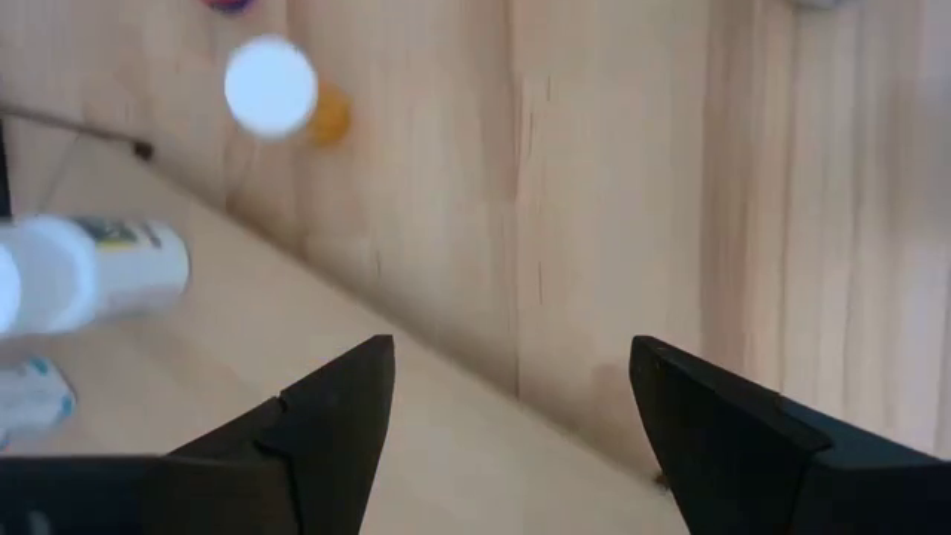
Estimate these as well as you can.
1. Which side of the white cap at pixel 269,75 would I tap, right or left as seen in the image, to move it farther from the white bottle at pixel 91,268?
Left.
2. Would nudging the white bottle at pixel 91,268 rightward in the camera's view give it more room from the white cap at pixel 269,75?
No.
